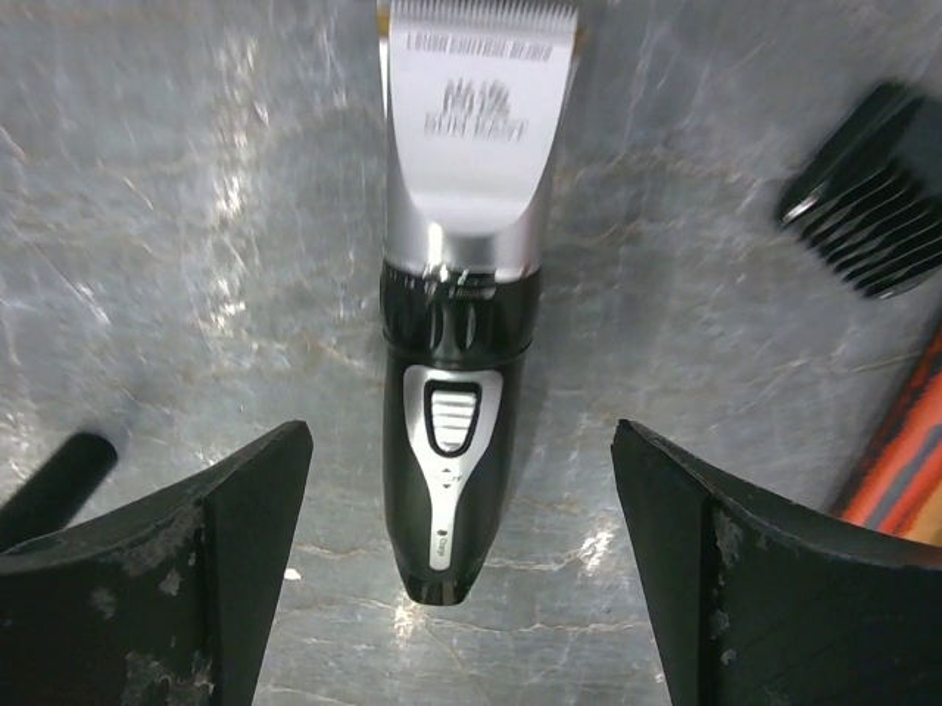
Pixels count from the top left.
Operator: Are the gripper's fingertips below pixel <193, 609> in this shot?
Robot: No.
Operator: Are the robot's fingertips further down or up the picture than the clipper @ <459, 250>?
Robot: Down.
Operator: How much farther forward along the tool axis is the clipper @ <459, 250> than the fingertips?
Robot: 0.019 m.
